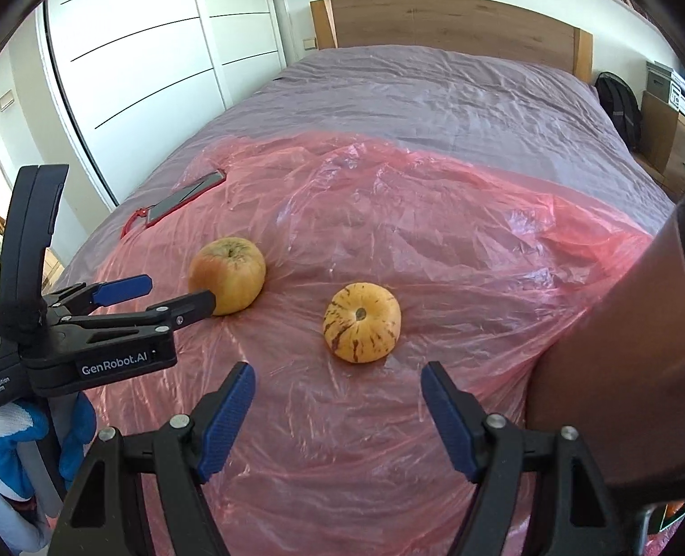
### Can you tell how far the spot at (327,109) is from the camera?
About 54.9 centimeters.

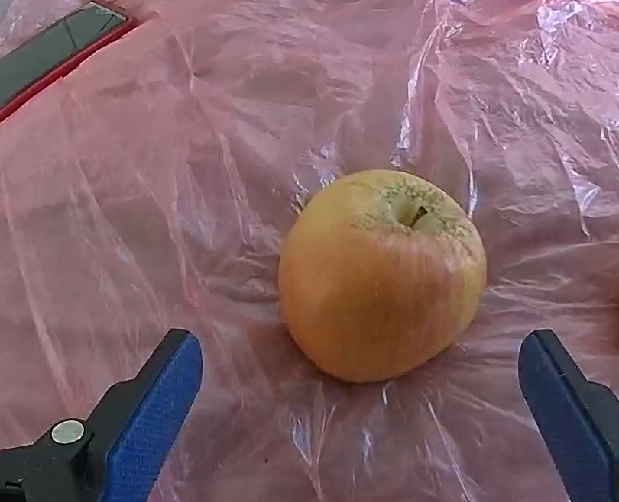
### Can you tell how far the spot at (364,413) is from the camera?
About 15.5 centimeters.

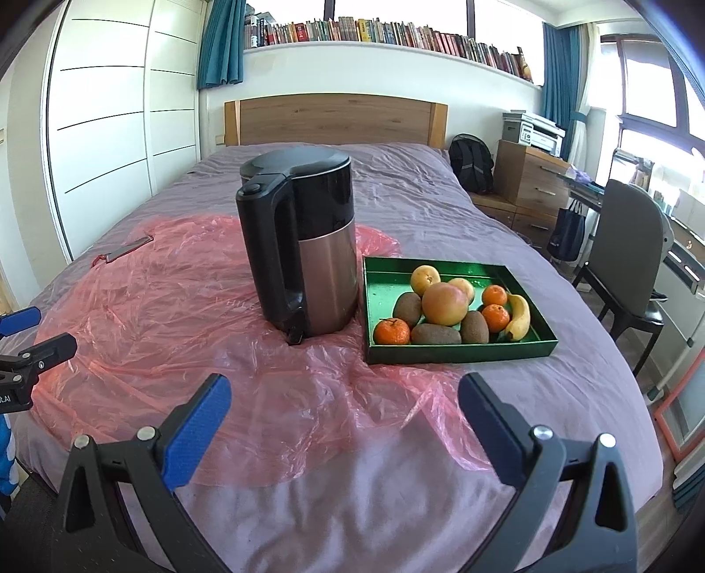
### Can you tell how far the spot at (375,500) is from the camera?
About 18.6 centimeters.

